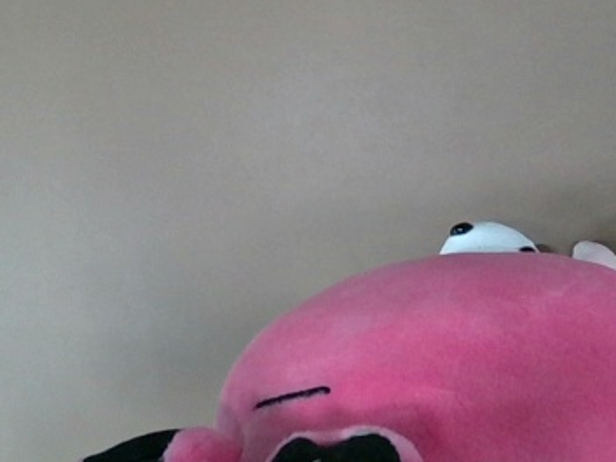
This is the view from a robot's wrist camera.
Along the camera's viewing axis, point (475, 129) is 53.1cm out.
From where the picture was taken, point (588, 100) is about 47.1cm away.
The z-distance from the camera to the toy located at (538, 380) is 17.7cm.
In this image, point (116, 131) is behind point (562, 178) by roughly 32.9cm.
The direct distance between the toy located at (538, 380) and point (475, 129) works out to 38.1cm.
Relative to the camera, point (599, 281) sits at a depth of 20.8cm.
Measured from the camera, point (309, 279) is 66.8cm away.
